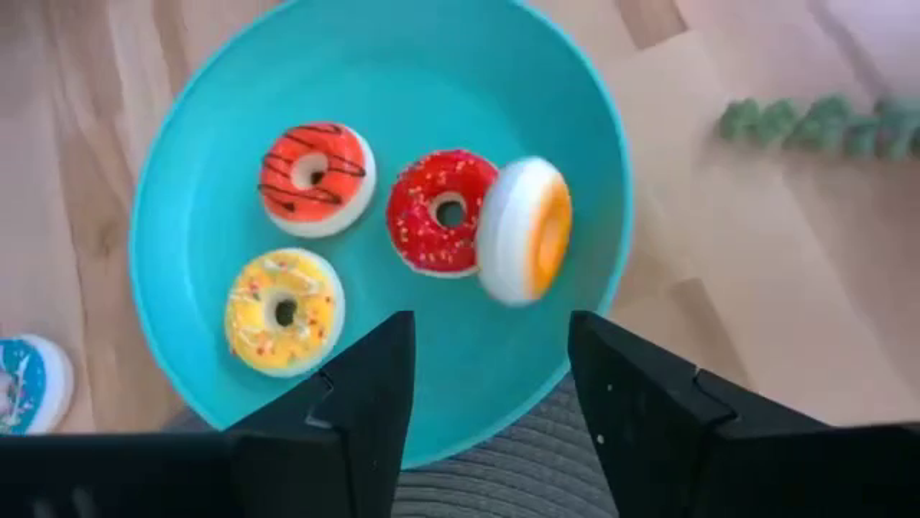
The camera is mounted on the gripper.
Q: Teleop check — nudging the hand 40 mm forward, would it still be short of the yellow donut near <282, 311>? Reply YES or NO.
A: YES
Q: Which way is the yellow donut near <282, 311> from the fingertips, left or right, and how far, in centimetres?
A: Left 8.0 cm
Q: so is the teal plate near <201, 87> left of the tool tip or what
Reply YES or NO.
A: YES
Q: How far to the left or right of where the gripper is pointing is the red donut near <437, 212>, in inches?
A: Left 0.7 in
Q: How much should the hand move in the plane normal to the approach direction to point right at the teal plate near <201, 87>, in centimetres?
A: Left 12.3 cm, then up 5.4 cm
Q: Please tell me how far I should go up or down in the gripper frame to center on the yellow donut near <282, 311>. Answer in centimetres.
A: Down 3.0 cm
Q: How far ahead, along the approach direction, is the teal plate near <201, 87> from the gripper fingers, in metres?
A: 0.121 m
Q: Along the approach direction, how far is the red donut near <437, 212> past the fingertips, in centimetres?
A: 7.9 cm
